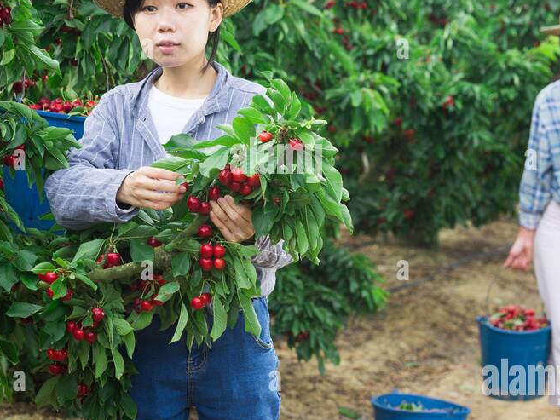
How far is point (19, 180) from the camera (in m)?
3.07
